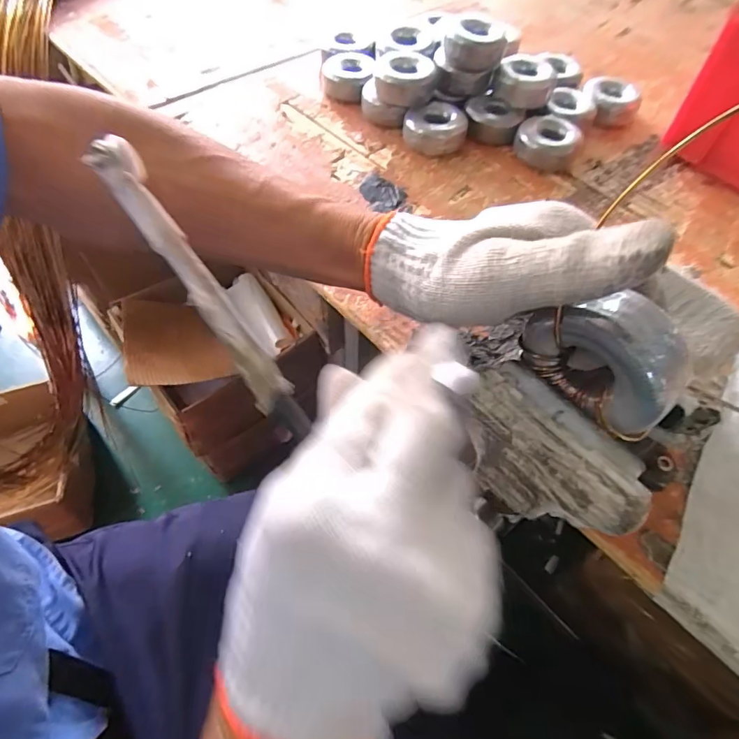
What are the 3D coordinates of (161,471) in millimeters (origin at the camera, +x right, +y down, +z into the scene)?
(-520, 253, 1181)

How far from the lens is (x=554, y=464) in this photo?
0.760ft

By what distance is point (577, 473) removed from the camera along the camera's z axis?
227 millimetres

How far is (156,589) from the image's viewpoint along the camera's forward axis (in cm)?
40.2

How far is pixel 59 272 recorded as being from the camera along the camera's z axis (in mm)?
739

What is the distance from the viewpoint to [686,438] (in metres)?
0.25

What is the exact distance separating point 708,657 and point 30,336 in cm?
168.8

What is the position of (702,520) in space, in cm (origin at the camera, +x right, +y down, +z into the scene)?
(23.5, 10.7, 33.4)

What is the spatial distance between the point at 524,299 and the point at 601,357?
57 millimetres

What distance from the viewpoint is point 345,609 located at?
152 millimetres

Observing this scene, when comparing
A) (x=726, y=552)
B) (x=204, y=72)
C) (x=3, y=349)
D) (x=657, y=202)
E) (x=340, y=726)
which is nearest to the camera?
(x=340, y=726)

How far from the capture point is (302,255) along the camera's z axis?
260mm

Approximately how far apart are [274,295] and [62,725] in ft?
2.55

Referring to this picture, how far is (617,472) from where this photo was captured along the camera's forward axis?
222mm

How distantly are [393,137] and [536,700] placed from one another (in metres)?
1.00

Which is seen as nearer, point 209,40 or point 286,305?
point 209,40

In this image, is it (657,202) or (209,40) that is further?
(209,40)

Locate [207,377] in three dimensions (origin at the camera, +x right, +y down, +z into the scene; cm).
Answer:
(-28.5, 1.4, 83.1)

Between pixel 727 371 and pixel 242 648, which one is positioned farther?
pixel 727 371

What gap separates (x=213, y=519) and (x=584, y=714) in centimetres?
84.2

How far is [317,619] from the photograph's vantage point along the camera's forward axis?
15.4cm

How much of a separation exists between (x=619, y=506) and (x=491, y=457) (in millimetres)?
62

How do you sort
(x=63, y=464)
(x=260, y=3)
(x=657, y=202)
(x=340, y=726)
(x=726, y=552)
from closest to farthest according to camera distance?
(x=340, y=726), (x=726, y=552), (x=657, y=202), (x=260, y=3), (x=63, y=464)
